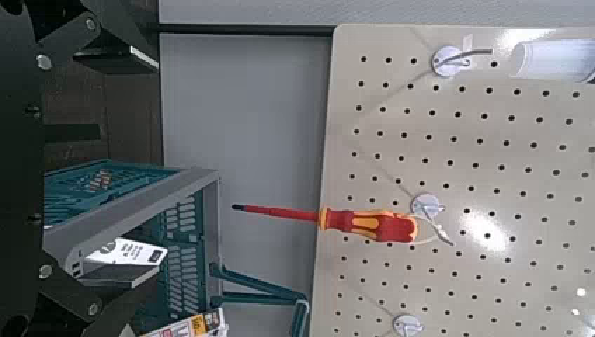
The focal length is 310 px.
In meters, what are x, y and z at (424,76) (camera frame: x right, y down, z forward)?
(0.147, -0.112, 0.356)

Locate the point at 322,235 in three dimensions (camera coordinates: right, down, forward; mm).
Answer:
(31, 87, 418)

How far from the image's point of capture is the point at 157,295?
1.296ft

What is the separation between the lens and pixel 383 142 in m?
0.379

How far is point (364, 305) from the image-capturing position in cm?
42.7

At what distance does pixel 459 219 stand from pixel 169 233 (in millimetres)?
359

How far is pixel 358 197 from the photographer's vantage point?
39.9 centimetres

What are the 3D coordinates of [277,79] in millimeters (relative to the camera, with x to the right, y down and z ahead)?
(-31, -129, 422)

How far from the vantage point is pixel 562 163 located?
34.6 centimetres

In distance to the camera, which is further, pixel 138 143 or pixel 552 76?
pixel 138 143

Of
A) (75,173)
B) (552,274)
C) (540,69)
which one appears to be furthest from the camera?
(552,274)

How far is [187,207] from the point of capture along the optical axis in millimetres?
357

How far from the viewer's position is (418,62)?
35.4 centimetres

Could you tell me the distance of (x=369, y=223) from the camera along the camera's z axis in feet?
1.029

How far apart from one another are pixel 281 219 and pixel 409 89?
254 millimetres

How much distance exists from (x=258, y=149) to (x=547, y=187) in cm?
36.6

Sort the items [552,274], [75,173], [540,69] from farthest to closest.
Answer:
[552,274]
[75,173]
[540,69]

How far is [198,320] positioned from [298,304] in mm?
125

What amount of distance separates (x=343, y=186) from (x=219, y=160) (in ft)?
0.630

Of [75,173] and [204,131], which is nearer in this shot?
[75,173]

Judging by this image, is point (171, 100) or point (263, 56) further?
point (171, 100)

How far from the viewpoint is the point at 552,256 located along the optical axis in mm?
368
